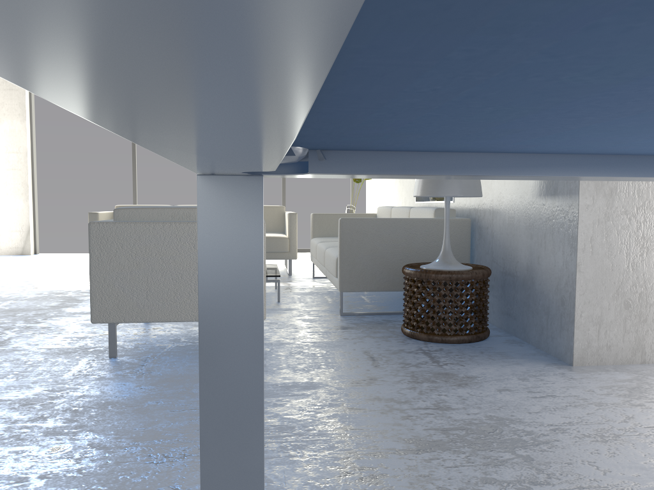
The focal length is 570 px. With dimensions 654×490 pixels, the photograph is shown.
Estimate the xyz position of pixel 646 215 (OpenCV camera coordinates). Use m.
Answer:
(1.33, -0.12, 2.36)

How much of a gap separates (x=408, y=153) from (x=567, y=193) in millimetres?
1772

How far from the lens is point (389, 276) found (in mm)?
3378

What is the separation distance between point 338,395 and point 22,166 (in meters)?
6.71

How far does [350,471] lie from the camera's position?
142cm

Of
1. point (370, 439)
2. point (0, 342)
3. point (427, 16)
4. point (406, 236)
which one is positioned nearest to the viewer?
point (427, 16)

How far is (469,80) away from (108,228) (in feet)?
7.44

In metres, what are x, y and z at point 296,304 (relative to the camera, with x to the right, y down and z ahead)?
(-0.21, 0.40, 3.82)

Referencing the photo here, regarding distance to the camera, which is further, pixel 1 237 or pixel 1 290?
pixel 1 237

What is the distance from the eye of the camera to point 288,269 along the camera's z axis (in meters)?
5.69

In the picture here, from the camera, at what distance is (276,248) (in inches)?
208

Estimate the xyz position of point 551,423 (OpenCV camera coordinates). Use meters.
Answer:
(0.69, 0.55, 1.74)

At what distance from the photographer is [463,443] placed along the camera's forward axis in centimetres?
160

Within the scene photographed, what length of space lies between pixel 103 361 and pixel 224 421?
1.71 m

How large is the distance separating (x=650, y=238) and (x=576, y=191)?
379 mm

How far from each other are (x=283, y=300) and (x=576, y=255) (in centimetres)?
213

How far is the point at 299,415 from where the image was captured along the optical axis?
181 centimetres

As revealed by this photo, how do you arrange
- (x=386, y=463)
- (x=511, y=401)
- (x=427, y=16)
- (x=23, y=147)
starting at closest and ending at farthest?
1. (x=427, y=16)
2. (x=386, y=463)
3. (x=511, y=401)
4. (x=23, y=147)

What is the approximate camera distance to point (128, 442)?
1592 millimetres

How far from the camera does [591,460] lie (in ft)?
4.90

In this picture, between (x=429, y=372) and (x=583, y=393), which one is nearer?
(x=583, y=393)

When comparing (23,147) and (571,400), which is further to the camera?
(23,147)

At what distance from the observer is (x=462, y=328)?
9.02 ft
